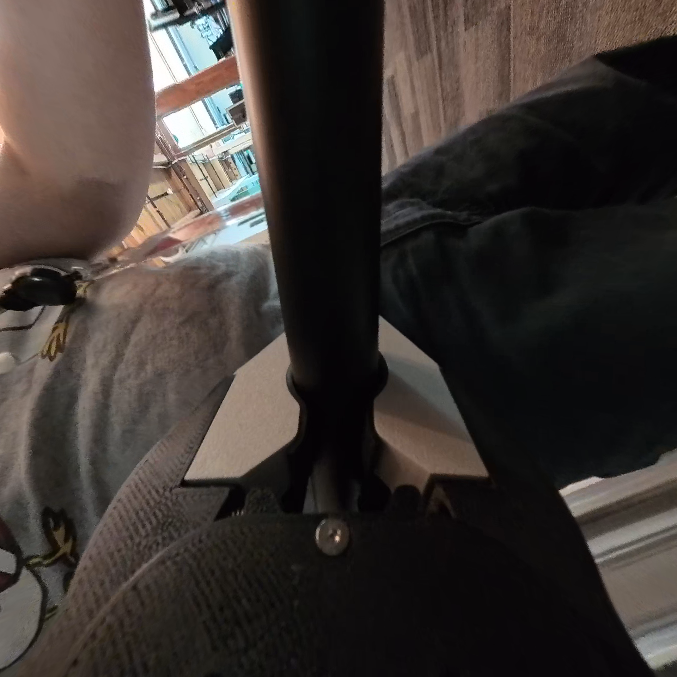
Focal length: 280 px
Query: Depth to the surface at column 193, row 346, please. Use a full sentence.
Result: The z-distance from the camera to the surface at column 193, row 346 is 20.9 centimeters.
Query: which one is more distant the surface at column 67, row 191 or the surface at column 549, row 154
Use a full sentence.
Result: Ranking the surface at column 67, row 191 and the surface at column 549, row 154 by depth, the farther comes out as the surface at column 549, row 154.
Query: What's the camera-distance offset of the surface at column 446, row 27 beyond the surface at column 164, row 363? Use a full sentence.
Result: The depth of the surface at column 446, row 27 exceeds that of the surface at column 164, row 363 by 96.0 centimeters.
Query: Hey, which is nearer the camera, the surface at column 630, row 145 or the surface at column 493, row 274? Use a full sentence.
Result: Checking the surface at column 630, row 145 against the surface at column 493, row 274, the one with less depth is the surface at column 493, row 274.
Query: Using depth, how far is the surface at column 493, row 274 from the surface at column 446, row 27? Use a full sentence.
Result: Going straight from the surface at column 493, row 274 to the surface at column 446, row 27 covers 156.2 centimeters.
